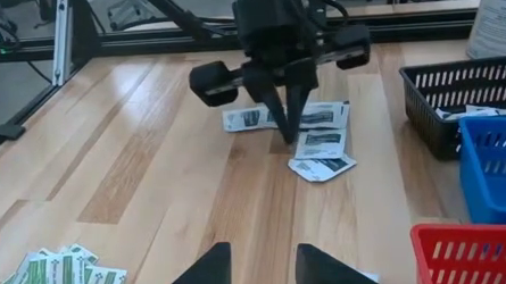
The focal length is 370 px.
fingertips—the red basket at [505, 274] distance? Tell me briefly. Around 21.4 cm to the red basket.
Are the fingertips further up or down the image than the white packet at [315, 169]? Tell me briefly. In the image, the fingertips appear further down.
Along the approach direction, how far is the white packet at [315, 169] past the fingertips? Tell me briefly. Around 25.7 cm to go.
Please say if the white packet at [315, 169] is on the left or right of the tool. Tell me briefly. Right, no doubt.
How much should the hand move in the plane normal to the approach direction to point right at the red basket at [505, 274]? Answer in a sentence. The in-plane displacement from the gripper axis to the red basket at [505, 274] amounts to 16.8 cm to the right and 7.7 cm down.
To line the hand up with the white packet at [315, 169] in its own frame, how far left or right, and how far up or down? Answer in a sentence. Move the gripper 7.5 cm to the right and 5.2 cm down.
